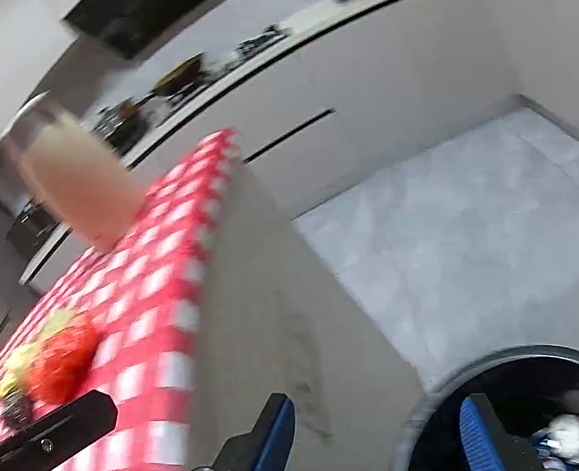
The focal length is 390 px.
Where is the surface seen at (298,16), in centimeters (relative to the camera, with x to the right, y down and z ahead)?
(-1.5, -117.6, 183.7)

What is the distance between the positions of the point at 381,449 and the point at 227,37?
208.0 cm

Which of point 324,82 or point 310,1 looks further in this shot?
point 310,1

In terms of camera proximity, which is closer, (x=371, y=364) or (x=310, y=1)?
(x=371, y=364)

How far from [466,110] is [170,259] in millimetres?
1740

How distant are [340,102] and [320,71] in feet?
0.582

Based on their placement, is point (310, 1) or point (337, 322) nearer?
point (337, 322)

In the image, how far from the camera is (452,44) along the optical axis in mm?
1483

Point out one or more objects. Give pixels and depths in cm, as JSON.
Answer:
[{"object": "grey floor", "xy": [497, 245], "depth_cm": 119.4}]

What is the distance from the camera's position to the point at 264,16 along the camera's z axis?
1880 millimetres

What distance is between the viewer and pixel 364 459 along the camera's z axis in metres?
0.450

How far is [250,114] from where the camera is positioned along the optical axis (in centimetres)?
167.5

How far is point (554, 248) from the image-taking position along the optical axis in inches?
41.19

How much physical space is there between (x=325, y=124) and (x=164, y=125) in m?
0.737

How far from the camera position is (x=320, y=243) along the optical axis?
177.4 centimetres

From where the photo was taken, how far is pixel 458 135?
1770 millimetres

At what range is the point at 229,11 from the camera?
1851mm

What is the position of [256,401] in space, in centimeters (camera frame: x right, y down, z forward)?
(-3.5, 15.1, 33.7)
